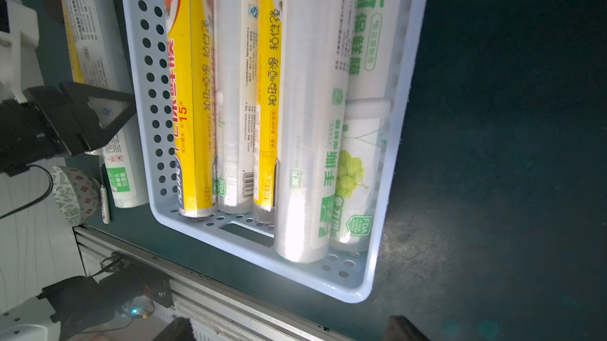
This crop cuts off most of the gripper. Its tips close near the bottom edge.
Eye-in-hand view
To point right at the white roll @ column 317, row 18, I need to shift 1.6 cm right and 11.6 cm up.
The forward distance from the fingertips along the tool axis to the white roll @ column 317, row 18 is 10.6 cm.
